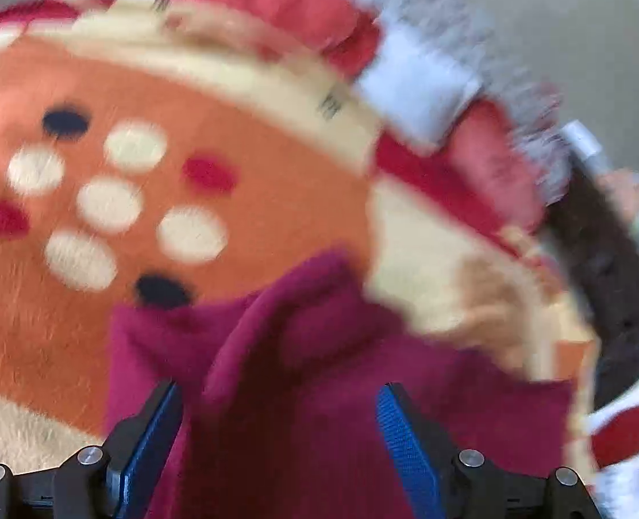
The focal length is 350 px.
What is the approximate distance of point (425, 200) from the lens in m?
0.338

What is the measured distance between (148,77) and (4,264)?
169mm

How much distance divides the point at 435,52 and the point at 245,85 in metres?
0.677

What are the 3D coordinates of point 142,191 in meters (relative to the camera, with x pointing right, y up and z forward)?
(-0.101, 0.042, 0.185)

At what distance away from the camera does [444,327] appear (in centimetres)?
25.6

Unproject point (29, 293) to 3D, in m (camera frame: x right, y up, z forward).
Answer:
(-0.140, -0.012, 0.129)

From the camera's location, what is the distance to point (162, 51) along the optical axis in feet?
0.793

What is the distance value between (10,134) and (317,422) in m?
0.251

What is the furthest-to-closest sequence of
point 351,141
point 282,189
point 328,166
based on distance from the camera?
point 351,141, point 328,166, point 282,189

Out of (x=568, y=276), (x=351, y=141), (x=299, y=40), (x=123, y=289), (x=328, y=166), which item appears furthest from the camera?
(x=568, y=276)

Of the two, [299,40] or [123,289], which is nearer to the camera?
[123,289]

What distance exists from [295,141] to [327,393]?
0.186 meters

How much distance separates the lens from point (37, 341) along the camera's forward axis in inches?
4.83

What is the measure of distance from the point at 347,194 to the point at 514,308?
0.215 meters

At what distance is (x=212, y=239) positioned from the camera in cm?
19.9

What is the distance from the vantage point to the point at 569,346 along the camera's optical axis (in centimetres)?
52.6

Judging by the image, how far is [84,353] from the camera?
137 mm

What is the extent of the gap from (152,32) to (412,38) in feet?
2.126

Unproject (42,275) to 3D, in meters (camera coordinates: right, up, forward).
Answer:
(-0.138, -0.004, 0.138)

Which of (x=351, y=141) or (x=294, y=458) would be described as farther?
(x=351, y=141)

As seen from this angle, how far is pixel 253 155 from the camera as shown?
229mm

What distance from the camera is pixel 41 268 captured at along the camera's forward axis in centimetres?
13.9

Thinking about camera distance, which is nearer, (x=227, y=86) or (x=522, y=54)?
(x=227, y=86)
